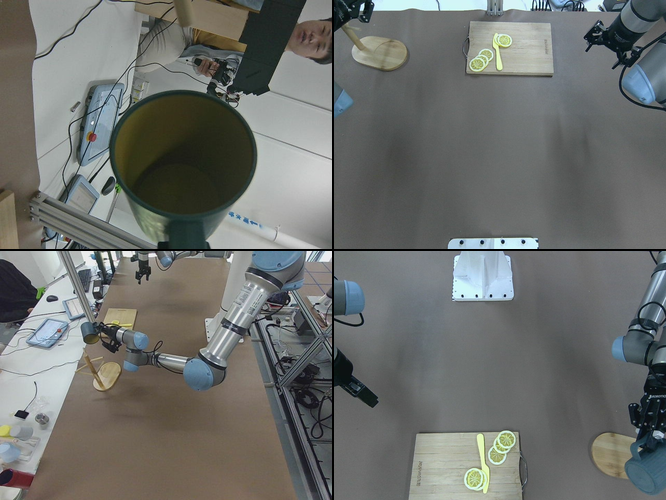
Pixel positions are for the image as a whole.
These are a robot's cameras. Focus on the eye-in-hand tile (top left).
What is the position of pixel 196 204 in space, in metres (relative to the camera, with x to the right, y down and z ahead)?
(0.022, 0.056, 0.172)

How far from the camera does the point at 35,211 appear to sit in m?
0.50

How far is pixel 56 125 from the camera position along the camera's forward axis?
2.236 ft

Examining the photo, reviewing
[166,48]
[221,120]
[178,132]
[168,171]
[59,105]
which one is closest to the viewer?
[221,120]

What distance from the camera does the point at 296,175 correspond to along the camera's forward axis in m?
2.40

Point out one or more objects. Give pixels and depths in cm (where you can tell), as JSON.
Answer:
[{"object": "brown mat", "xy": [15, 103], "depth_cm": 37.8}, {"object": "tablet", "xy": [101, 127], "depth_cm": 89.7}, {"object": "black screen", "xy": [267, 41], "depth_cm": 80.4}, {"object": "person", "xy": [313, 37]}, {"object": "cup", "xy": [183, 171], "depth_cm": 19.0}, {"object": "wooden peg", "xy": [183, 10], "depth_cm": 17.2}]

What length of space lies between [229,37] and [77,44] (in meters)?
0.50

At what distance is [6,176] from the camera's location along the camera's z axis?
0.41 meters

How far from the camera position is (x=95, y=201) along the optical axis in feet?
3.62

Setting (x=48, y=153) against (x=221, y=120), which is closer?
(x=221, y=120)

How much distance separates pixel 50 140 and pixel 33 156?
0.23 m

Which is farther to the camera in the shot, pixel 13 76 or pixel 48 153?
pixel 48 153

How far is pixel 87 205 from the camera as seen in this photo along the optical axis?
1042 mm

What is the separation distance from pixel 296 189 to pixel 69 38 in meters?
2.58

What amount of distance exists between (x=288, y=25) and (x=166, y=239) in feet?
2.76

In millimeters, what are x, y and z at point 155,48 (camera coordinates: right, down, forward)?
(-49, -363, 1139)

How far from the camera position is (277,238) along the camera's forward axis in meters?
2.34

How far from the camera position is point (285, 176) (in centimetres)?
243.6
